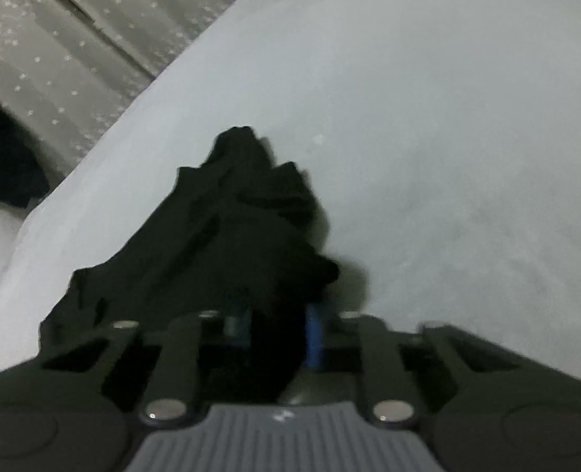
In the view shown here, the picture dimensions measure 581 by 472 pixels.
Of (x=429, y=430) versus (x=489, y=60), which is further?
(x=489, y=60)

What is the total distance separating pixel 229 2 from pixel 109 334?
2317mm

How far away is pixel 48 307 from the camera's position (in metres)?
0.481

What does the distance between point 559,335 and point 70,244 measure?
680 millimetres

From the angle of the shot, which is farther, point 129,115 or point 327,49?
point 129,115

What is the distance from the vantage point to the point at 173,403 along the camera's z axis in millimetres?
59

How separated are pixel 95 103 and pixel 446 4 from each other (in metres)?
2.382

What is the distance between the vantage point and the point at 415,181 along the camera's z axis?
167 millimetres

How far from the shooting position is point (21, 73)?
5.999ft

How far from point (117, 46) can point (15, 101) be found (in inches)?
31.02

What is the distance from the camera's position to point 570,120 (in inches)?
4.79

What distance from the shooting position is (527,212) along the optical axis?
120 millimetres

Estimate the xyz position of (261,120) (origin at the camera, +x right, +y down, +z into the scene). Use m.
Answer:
(-0.026, -0.100, 0.327)

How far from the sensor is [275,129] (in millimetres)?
291

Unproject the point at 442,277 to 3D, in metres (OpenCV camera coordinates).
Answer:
(0.055, 0.016, 0.132)

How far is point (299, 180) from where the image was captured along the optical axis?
0.220 meters

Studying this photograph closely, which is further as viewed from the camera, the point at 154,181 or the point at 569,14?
the point at 154,181
